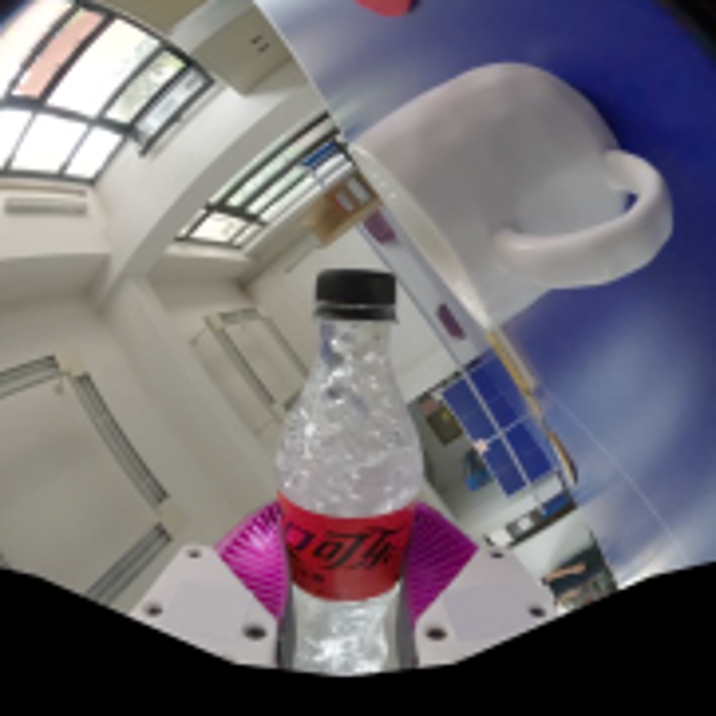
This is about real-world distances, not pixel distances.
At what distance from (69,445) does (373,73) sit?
3.164 metres

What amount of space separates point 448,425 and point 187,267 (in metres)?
7.508

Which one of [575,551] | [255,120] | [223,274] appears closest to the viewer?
[255,120]

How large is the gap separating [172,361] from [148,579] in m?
2.119

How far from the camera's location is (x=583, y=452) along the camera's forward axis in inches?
21.22

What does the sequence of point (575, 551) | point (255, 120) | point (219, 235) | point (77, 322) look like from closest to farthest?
point (255, 120) → point (77, 322) → point (219, 235) → point (575, 551)

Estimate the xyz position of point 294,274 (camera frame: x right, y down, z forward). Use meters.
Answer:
(-1.254, -1.666, 6.711)

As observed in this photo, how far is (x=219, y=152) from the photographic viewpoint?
2498 mm

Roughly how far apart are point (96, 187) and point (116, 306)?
1.697 m

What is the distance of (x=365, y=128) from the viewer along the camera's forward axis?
1.593 ft

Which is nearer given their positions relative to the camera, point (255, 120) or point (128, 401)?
point (255, 120)

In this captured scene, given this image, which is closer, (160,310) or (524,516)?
(160,310)

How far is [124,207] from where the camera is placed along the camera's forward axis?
9.160ft

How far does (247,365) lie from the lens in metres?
4.468

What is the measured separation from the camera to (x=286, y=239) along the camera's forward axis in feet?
21.399

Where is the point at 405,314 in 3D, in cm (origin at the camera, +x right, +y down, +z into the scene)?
(90.4, -82.8, 650.4)

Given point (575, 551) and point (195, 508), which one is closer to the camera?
point (195, 508)

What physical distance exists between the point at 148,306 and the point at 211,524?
2.329 m

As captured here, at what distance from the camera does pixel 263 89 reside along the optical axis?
2.312 m

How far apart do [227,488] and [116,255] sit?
2.794 metres

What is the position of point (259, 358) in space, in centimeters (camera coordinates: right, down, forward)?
(-168.2, -0.5, 574.6)

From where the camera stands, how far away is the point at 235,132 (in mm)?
2437

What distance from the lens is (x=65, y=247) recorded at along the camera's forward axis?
7.566ft
